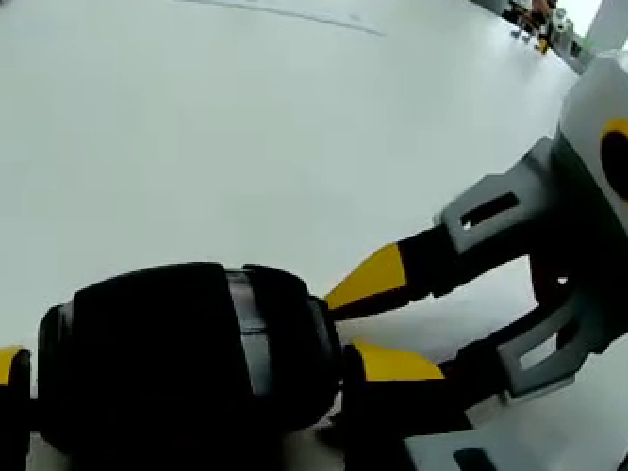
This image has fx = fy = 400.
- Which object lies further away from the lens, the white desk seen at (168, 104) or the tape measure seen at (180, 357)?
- the white desk
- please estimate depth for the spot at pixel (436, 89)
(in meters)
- 0.461 m
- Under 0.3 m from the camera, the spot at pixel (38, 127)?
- yes
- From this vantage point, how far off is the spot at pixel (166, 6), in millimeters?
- 344 mm
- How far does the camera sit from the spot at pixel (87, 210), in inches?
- 7.1 in
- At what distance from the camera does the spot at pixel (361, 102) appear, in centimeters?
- 35.5 cm
